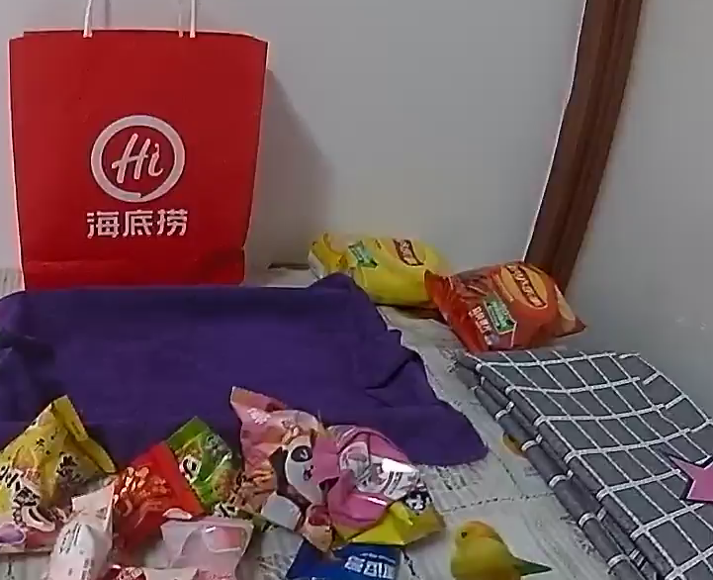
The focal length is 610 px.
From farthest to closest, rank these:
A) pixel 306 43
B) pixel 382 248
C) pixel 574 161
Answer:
pixel 574 161, pixel 382 248, pixel 306 43

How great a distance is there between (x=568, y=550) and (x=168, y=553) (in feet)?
0.93

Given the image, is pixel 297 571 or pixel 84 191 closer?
pixel 297 571

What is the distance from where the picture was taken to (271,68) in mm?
643

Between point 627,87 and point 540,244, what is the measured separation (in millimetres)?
277

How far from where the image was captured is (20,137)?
0.47 metres

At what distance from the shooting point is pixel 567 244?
0.87 m

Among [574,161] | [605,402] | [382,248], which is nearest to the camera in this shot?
[605,402]

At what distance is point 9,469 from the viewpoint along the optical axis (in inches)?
11.84

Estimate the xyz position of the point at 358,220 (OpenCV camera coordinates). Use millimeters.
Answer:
(5, -89, 780)

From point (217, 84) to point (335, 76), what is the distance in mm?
197

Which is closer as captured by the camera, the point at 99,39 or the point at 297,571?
the point at 297,571

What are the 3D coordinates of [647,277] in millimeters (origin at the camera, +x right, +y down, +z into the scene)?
(389, -38, 749)

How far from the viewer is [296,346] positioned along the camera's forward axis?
0.56m

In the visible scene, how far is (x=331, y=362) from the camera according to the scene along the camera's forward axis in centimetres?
54.5

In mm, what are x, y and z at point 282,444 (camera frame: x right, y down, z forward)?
(-40, 85, 327)

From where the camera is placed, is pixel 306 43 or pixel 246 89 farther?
pixel 306 43

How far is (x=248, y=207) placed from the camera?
588 millimetres

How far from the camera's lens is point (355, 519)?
0.32 meters

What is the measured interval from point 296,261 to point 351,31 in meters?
0.30

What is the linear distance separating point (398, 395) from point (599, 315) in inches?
18.36

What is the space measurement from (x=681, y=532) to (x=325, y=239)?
48.6 cm

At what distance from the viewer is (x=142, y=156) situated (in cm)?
51.9
